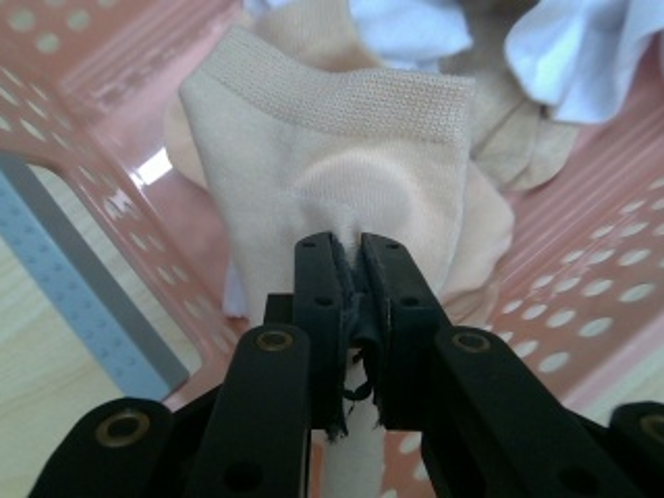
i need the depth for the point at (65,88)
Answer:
188mm
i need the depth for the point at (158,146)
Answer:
191mm
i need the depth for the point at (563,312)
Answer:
147mm
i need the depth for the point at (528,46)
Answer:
162mm
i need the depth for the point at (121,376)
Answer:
108mm
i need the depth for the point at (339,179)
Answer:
137mm
